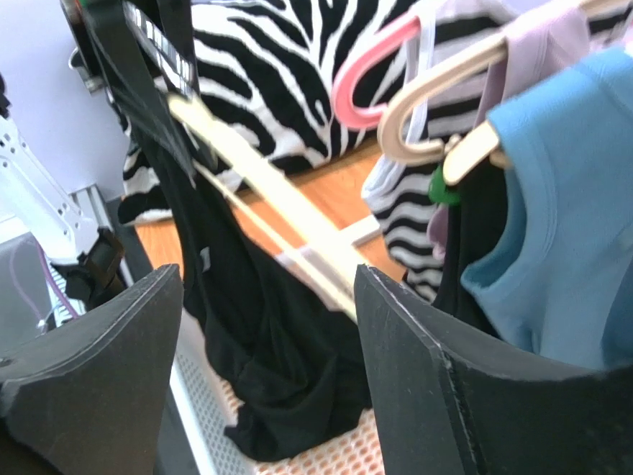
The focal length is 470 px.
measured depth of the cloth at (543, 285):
36.7 centimeters
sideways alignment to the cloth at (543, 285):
right: 21.8 centimeters
